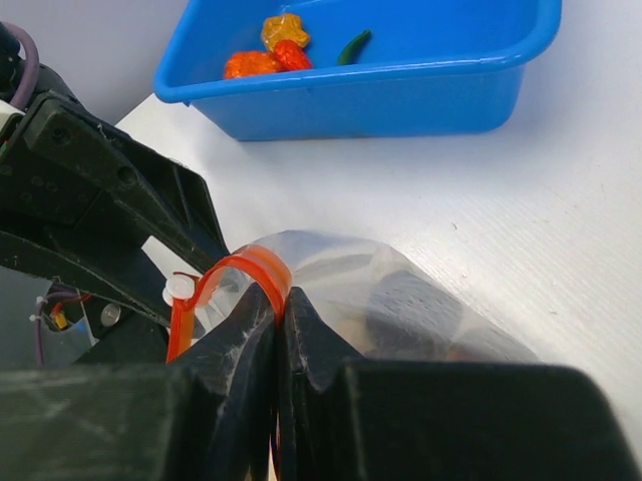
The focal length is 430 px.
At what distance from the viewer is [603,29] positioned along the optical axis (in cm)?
44.8

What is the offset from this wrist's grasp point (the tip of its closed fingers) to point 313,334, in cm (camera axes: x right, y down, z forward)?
(1.4, 0.3, -5.1)

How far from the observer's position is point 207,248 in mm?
218

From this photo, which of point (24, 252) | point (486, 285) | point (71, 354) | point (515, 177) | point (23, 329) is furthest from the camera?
point (23, 329)

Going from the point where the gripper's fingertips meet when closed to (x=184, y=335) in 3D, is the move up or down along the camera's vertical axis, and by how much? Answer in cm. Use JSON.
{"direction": "down", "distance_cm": 2.9}

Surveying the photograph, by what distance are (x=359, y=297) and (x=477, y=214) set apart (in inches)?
5.69

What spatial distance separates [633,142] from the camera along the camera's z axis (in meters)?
0.39

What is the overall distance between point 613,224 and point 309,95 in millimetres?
281

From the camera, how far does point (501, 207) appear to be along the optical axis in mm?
405

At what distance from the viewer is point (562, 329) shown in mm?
347

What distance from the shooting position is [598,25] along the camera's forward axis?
451mm

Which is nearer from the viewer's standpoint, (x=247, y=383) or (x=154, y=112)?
(x=247, y=383)

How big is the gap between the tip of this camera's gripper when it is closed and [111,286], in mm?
112

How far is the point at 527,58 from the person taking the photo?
32.0cm

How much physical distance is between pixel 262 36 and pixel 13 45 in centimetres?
43.4

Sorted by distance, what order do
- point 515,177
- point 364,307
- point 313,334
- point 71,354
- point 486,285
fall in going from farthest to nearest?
point 71,354, point 515,177, point 486,285, point 364,307, point 313,334

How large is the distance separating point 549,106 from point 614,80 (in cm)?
5.7

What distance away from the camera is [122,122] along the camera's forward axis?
67.7 centimetres

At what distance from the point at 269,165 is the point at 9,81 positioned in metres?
0.32

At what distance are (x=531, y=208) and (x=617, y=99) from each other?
132 mm

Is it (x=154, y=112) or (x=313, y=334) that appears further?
(x=154, y=112)

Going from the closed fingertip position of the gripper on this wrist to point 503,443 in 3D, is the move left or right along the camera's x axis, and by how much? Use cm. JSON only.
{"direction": "right", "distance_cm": 2.8}

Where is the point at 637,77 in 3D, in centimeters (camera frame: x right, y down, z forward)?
(28.6, -14.8, 41.5)

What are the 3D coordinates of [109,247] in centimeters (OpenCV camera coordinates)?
(-11.9, 0.4, 23.4)

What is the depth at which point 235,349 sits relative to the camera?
0.09 metres

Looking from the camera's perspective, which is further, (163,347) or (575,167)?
(163,347)

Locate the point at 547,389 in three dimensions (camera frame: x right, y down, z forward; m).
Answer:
(0.017, 0.011, 0.034)
